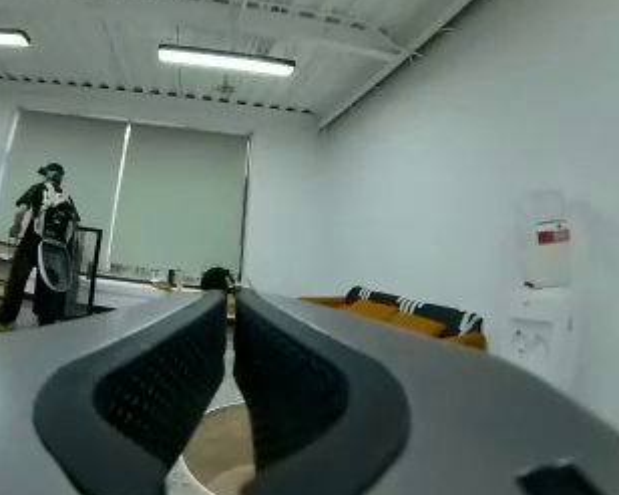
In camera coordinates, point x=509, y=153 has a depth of 1.76 metres.
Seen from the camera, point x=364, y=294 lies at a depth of 3.18 metres.
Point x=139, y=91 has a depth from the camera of 3.18 metres.
